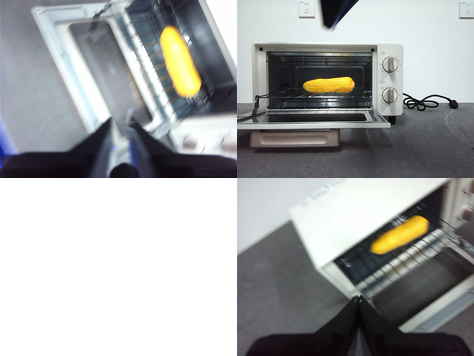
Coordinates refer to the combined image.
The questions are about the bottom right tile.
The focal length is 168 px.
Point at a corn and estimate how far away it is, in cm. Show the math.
Position in the image: (400, 234)
Endpoints: (372, 252), (427, 220)
Span in pixels = √((427 - 372)² + (252 - 220)²) = 64 px
Real span ≈ 13.2 cm
Distance = focal length × real span / span in pixels = 168 × 13.2 / 64 = 34.6 cm
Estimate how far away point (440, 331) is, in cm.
35.6
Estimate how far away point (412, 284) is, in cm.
42.7
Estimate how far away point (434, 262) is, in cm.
43.7
